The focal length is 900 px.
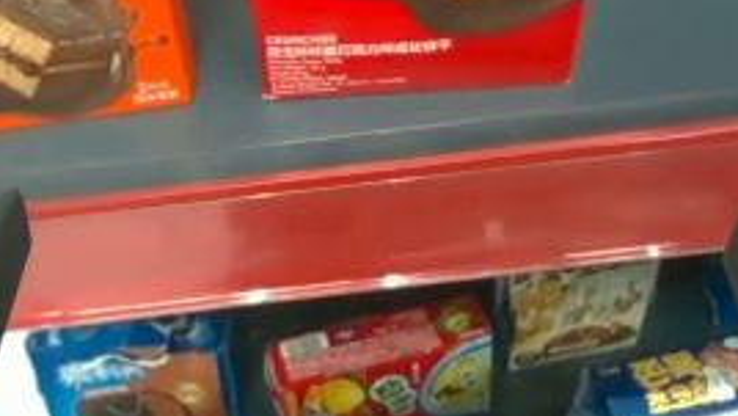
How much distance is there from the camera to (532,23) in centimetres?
26.5

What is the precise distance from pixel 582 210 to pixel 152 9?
137mm

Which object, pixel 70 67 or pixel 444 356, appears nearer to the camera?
pixel 70 67

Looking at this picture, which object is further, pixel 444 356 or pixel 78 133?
pixel 444 356

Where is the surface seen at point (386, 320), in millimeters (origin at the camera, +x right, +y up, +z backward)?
(11, -72, -577)

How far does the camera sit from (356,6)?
25.6cm

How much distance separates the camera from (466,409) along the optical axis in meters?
0.62

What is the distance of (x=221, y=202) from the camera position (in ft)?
0.85

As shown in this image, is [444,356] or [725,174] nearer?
[725,174]

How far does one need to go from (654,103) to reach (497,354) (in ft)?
1.26

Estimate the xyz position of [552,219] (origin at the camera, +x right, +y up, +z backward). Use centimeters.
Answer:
(5.4, -0.4, -27.7)

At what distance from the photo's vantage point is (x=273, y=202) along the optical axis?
0.859ft

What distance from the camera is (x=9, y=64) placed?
255 mm

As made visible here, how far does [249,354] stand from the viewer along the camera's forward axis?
0.63 m

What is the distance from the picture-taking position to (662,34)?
29.9cm

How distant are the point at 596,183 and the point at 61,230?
0.516 ft

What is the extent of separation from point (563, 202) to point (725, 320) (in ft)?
1.41

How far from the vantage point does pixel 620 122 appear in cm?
27.5

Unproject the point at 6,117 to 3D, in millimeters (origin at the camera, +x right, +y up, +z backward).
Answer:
(-109, 27, -269)

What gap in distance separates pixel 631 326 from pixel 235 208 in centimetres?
44.7

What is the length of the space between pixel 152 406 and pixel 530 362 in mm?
263
